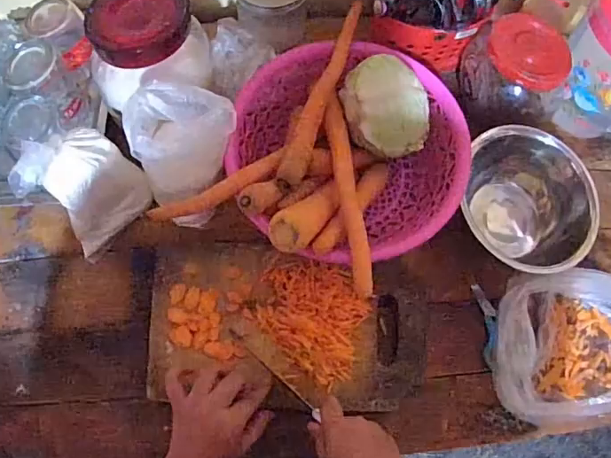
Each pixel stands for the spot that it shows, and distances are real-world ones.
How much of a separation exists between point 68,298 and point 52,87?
0.837ft

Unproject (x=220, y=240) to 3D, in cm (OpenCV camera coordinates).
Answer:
(-9.5, 1.2, 61.2)

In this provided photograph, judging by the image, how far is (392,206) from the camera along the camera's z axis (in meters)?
0.642

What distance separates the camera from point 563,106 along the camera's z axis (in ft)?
2.135

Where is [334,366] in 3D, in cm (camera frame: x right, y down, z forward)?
(3.1, 14.4, 56.3)

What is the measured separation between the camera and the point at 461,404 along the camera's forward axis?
1.894 feet

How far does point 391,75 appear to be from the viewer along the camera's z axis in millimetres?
565

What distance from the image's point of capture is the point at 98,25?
1.614ft

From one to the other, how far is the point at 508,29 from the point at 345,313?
14.92 inches

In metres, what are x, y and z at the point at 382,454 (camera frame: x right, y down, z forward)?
(0.072, 0.206, 0.470)

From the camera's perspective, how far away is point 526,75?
0.586 metres

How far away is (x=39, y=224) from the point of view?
2.075ft

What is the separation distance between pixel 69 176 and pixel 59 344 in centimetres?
20.7

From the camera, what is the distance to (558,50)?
58.2 cm

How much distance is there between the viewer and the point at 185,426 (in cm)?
48.3

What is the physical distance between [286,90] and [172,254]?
0.234 m
